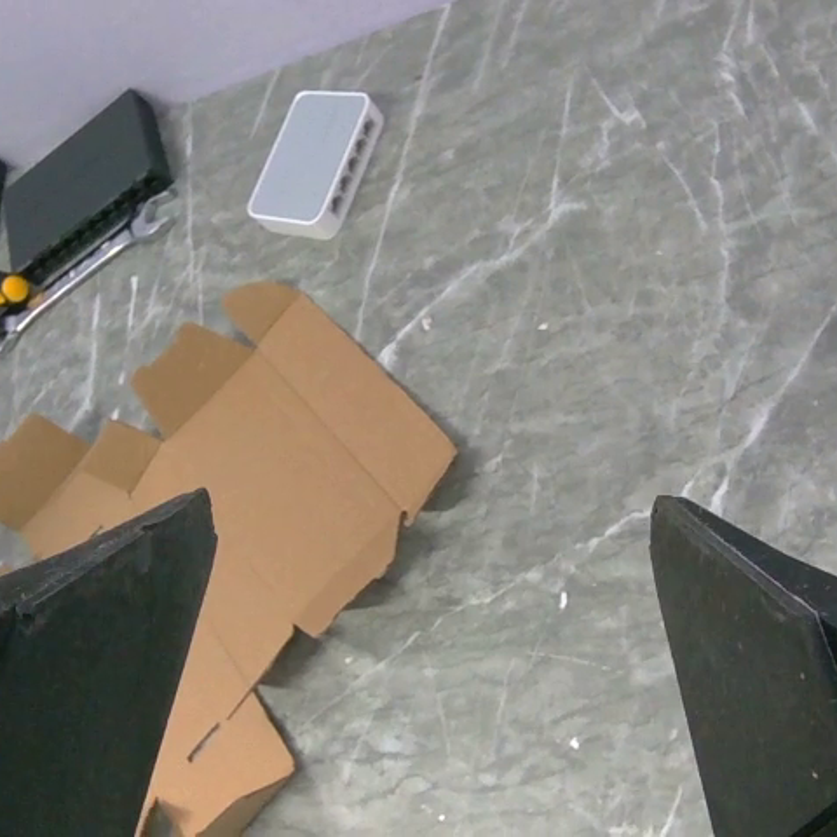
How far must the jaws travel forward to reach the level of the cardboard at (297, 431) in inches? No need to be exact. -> 9 in
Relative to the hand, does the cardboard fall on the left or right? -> left
